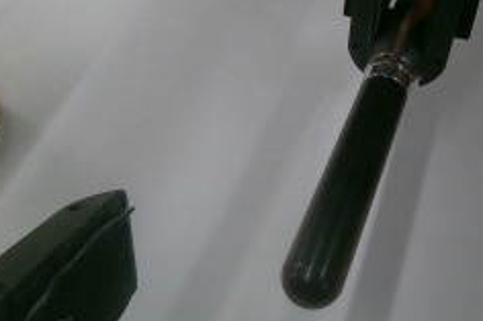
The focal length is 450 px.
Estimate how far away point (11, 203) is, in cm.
21.8
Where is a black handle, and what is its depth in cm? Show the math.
Location: (330, 230)
Edges: (321, 182), (371, 202)
Apparent span = √((371 - 321)² + (202 - 182)²) = 54 px
True span ≈ 1.5 cm
Depth = focal length · true span / apparent span = 450 · 1.5 / 54 = 12.5 cm
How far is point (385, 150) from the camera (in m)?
0.135
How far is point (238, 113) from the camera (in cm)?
24.1
